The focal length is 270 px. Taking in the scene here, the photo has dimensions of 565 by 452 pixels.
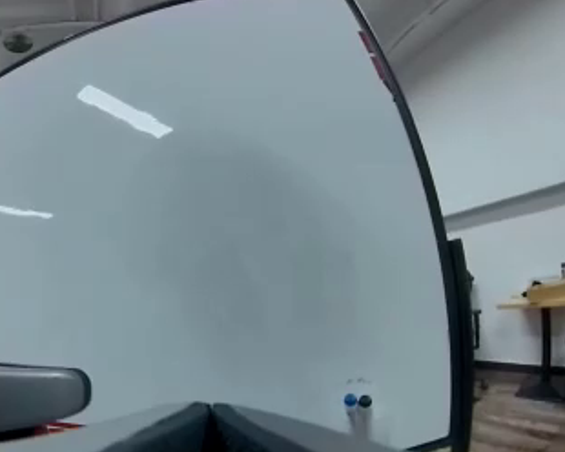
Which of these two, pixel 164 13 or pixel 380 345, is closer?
pixel 380 345

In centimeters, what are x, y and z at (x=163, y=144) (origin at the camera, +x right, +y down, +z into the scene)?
(-18.4, -13.5, 40.9)

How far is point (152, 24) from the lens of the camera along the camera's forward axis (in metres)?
0.46

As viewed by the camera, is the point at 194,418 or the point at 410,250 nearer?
the point at 194,418

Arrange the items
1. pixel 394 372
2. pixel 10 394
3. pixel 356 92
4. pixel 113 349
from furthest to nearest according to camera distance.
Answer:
pixel 356 92, pixel 394 372, pixel 113 349, pixel 10 394

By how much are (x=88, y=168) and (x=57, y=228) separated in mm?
116

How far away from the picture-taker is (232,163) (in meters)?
0.41

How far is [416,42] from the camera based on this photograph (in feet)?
8.30

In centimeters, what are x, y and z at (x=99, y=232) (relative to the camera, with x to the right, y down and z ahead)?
(-28.2, 0.3, 36.7)

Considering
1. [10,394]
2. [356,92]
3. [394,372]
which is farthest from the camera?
[356,92]

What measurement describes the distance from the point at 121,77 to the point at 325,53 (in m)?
0.37

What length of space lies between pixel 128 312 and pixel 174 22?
1.821 ft

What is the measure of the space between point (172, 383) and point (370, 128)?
0.51m

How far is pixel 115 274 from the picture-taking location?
1.173ft

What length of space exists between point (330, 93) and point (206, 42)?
0.24 m

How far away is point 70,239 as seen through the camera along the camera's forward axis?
35.8 centimetres

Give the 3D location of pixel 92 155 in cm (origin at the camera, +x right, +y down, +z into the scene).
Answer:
(-31.3, -13.0, 39.2)

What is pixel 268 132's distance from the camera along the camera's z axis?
17.05 inches

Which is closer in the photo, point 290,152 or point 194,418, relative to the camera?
point 194,418

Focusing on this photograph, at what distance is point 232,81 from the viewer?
1.466ft

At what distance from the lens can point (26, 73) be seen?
41.6 cm

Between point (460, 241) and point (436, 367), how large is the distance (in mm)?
197

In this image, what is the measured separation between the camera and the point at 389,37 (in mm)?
2525
